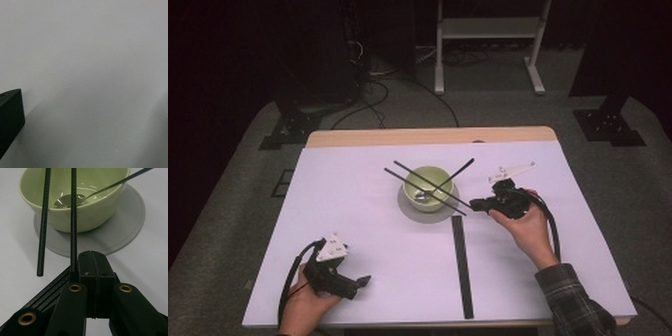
Which one is closer up, the chopstick at column 73, row 220 or the spot at pixel column 60, row 182?
a. the spot at pixel column 60, row 182
b. the chopstick at column 73, row 220
b
how far is the spot at pixel column 102, row 304 from the chopstick at column 73, row 220 in real life
a. 3 inches
b. 5 inches
c. 2 inches
a
Between the spot at pixel column 2, row 316 and the spot at pixel column 50, row 199, which is nearer the lens?
a. the spot at pixel column 50, row 199
b. the spot at pixel column 2, row 316
b
Who's closer to the camera, the green bowl at column 90, row 216 or the spot at pixel column 23, row 318?
a. the green bowl at column 90, row 216
b. the spot at pixel column 23, row 318
b
